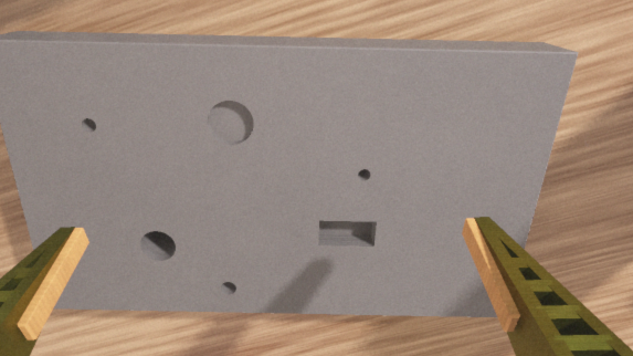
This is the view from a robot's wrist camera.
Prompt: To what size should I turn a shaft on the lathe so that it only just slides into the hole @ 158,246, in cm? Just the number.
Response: 1.3

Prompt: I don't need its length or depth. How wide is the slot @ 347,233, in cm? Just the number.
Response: 1.0

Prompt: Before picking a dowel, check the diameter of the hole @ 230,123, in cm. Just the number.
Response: 1.5

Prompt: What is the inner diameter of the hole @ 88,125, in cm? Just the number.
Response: 0.5

